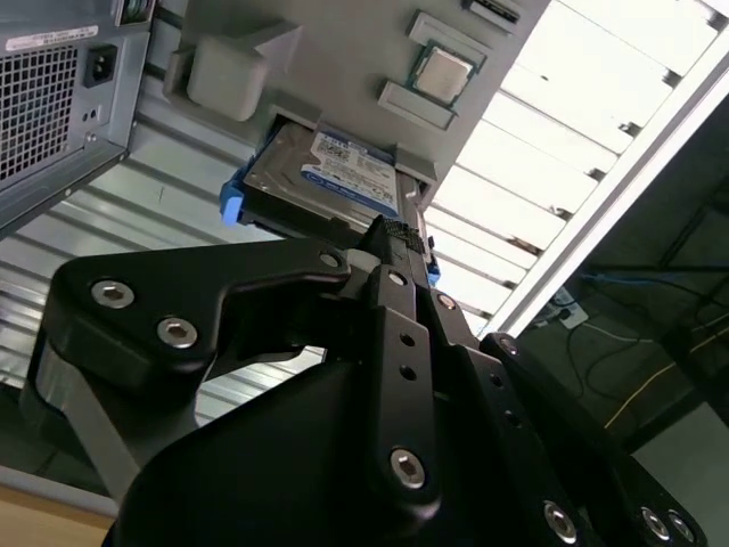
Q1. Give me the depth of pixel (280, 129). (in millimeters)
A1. 290mm.

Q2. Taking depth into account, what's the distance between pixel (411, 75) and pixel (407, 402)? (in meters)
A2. 0.290m.

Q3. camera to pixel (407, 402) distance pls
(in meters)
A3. 0.076m.

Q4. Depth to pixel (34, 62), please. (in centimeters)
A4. 23.5cm.

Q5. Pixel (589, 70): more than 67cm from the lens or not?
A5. Nope.

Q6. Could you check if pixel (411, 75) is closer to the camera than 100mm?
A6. Nope.

